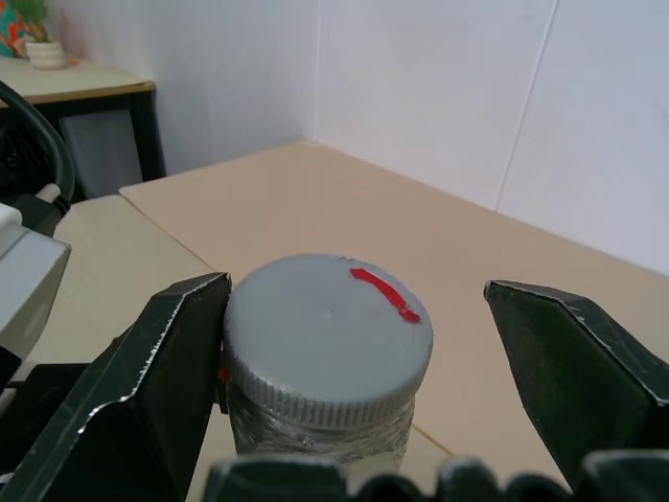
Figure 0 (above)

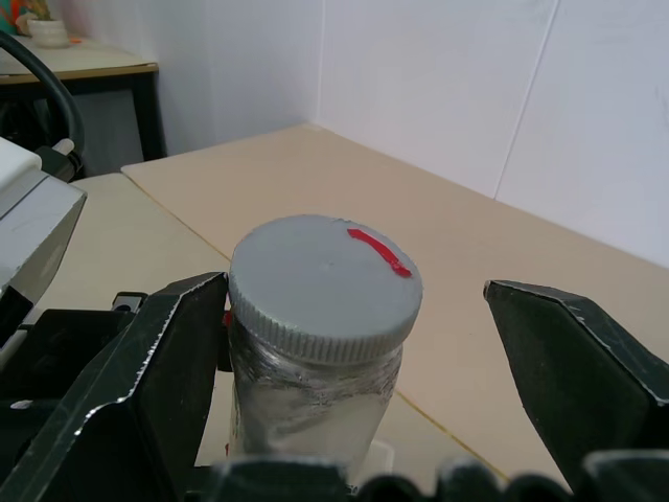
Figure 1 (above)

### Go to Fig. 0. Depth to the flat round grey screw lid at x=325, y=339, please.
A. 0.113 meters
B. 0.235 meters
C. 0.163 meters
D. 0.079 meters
D. 0.079 meters

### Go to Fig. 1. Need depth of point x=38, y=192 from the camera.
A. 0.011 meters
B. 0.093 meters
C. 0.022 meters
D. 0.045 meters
B. 0.093 meters

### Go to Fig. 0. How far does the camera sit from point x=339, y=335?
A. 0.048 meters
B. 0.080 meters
B. 0.080 meters

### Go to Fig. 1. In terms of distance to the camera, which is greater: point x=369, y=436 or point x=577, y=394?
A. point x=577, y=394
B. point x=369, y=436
B. point x=369, y=436

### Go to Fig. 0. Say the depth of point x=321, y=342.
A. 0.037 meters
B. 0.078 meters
B. 0.078 meters

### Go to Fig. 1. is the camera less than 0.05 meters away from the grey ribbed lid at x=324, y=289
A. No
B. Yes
A. No

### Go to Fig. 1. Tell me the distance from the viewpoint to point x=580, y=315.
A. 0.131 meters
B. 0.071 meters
B. 0.071 meters

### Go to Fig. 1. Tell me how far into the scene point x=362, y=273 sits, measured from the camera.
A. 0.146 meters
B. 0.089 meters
B. 0.089 meters

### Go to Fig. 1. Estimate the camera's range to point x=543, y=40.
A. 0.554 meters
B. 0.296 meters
A. 0.554 meters

